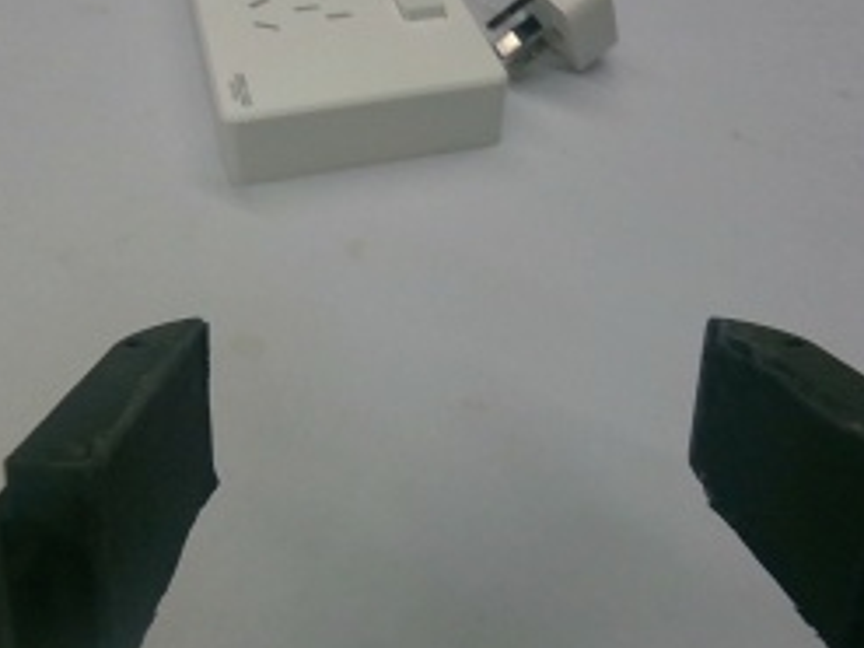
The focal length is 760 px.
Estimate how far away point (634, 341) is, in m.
0.20
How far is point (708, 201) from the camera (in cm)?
23.3
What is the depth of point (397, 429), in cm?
18.1
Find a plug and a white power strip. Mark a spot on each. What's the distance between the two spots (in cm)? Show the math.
Plug: pixel (557, 15), depth ≈ 24.6 cm
White power strip: pixel (355, 71), depth ≈ 22.3 cm
Difference in the image plane ≈ 7.0 cm
Depth difference = 24.6 - 22.3 = 2.3 cm
Total distance = sqrt(difference in the image plane^2 + depth difference^2) = sqrt(7.0^2 + 2.3^2) = 7.4 cm
